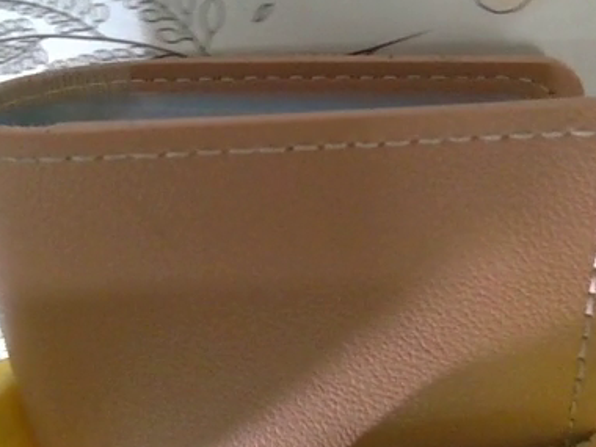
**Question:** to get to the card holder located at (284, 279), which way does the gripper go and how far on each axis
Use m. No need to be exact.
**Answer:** left 0.00 meters, then up 0.03 meters, then back 0.02 meters

